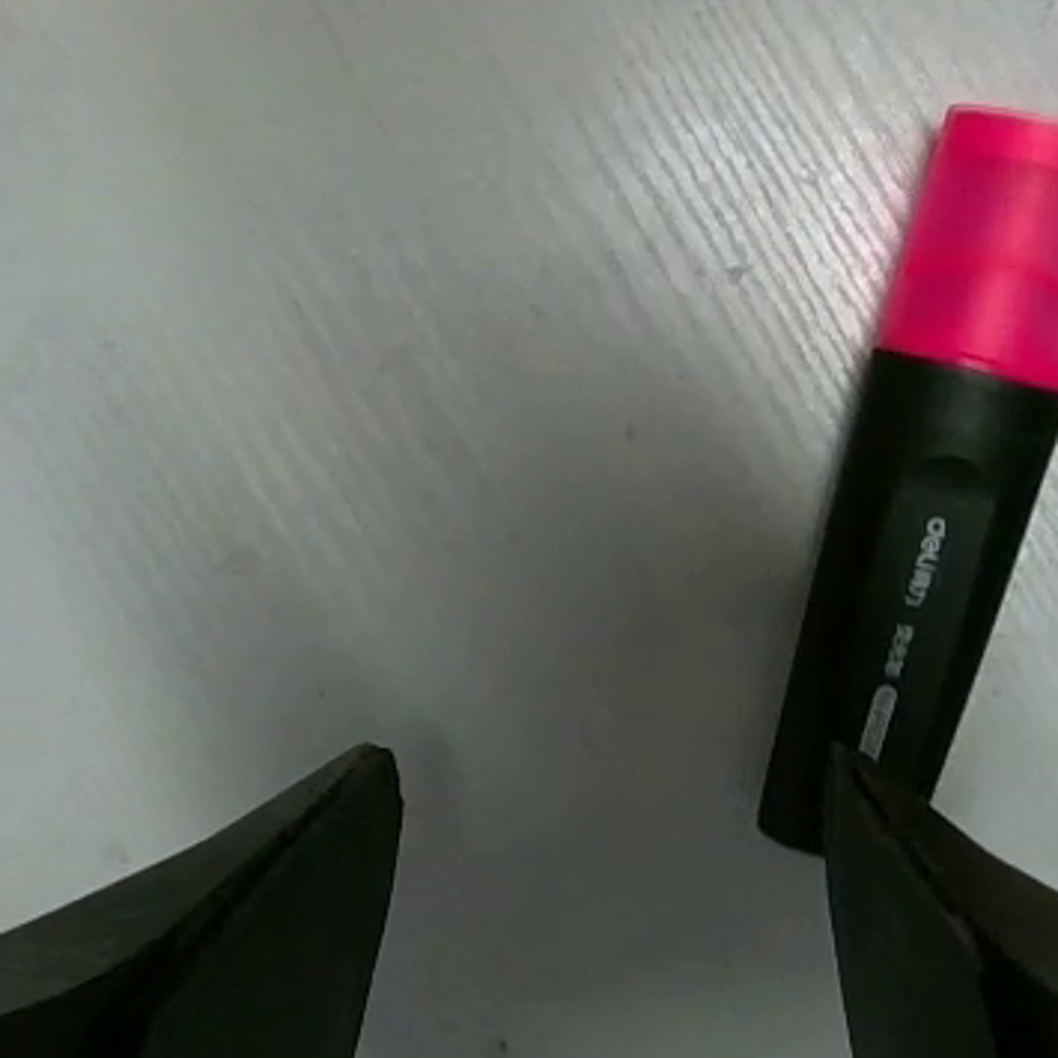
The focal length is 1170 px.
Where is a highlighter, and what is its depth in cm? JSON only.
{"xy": [1026, 195], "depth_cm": 14.7}
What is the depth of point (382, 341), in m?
0.17
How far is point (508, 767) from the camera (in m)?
0.18
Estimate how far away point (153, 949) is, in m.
0.08
